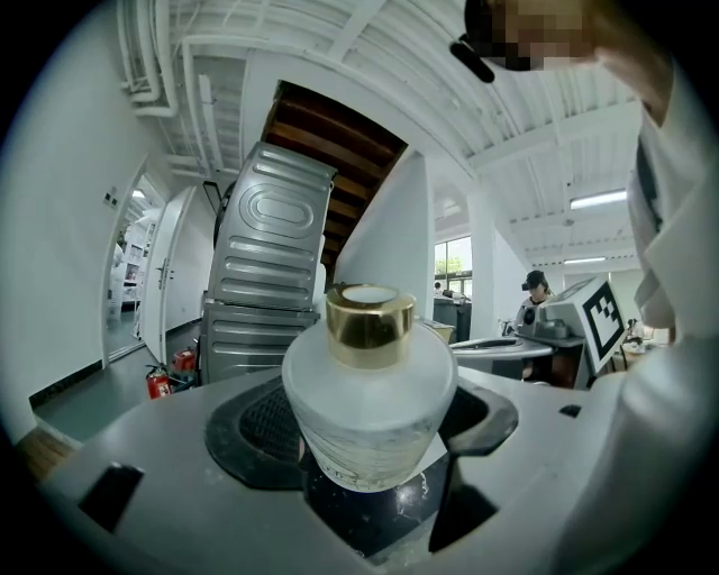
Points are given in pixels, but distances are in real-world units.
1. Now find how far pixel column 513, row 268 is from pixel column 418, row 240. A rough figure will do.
497 centimeters
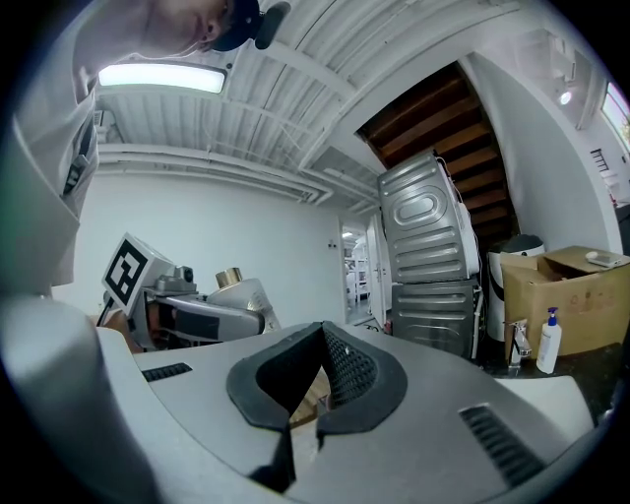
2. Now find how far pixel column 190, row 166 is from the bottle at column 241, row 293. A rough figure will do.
229 centimeters
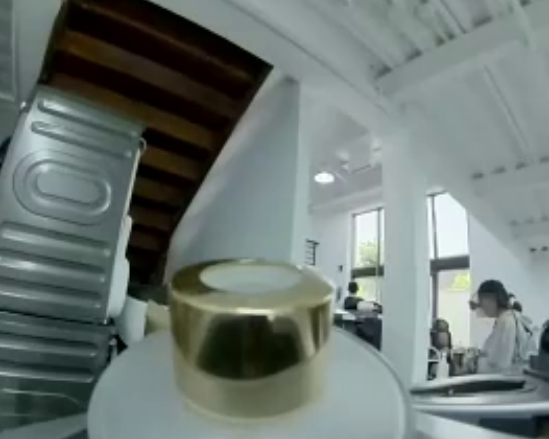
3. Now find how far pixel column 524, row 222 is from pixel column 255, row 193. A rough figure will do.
436 centimeters
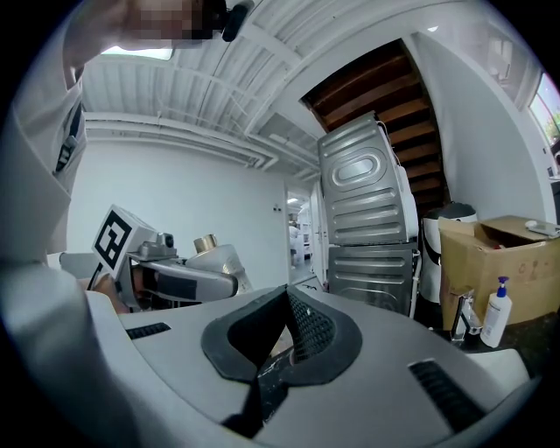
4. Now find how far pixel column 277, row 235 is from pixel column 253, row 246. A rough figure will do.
52 centimeters
